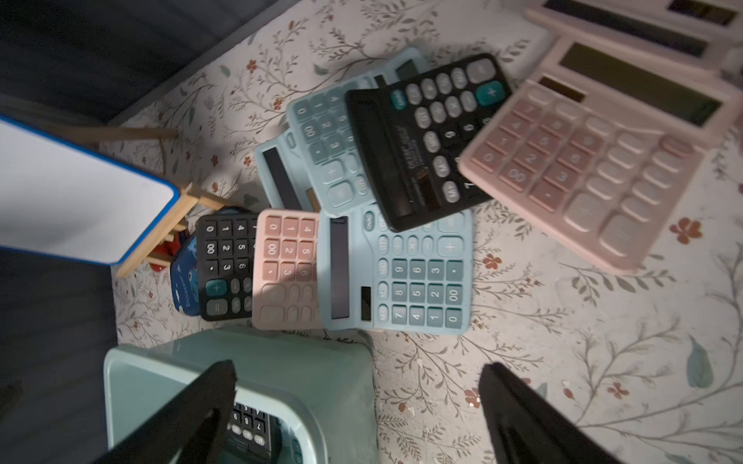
(1) How much should the end effector move right or left, up or down, and forward or back to get to the black calculator at (416, 120)? Report lengths in mm.
Solution: right: 47, then up: 65, then forward: 179
(2) How much should the end effector move right or left, up or down, and forward or back to get to the pale teal storage box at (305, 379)? Report lengths in mm.
Solution: left: 46, then down: 112, then forward: 76
(3) How far do the arm's fingertips sit from the pink calculator at (285, 273)? Report lengths in mm.
Solution: 190
